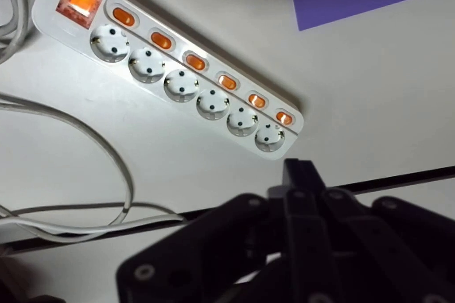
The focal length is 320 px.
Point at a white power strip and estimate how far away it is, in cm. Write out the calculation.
Pixel: (106, 27)
Endpoints: (150, 93), (184, 36)
Size in the image = sqrt((184 - 150)**2 + (93 - 36)**2) = 66 px
Physical size ~ 7.3 cm
Depth = focal length * physical size / size in the image = 320 * 7.3 / 66 = 35.4 cm
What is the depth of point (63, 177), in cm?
43.9
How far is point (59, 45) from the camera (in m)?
0.366
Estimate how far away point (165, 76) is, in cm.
35.8
